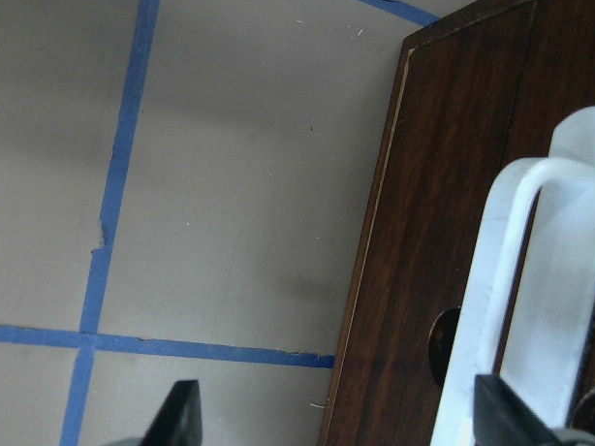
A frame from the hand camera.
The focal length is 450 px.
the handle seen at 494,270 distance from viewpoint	14 centimeters
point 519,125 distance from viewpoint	19 centimeters
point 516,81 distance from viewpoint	20 centimeters
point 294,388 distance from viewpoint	31 centimeters
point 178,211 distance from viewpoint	27 centimeters
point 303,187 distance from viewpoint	29 centimeters
